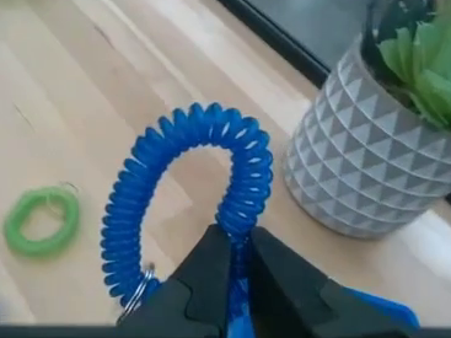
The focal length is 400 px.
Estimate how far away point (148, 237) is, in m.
0.292
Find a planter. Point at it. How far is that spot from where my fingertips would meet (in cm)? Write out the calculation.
Where the fingertips would meet: pixel (241, 252), depth ≈ 10.9 cm
Planter: pixel (371, 166), depth ≈ 28.0 cm
Forward = object depth − fingertip depth = 28.0 − 10.9 = 17.1 cm
Right of the fingertips ≈ 10.9 cm
Down from the fingertips ≈ -3.1 cm
Total distance = √(forward² + right² + down²) = √(17.1² + 10.9² + (-3.1)²) = 20.5 cm
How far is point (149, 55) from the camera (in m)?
0.422
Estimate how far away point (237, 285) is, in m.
0.101
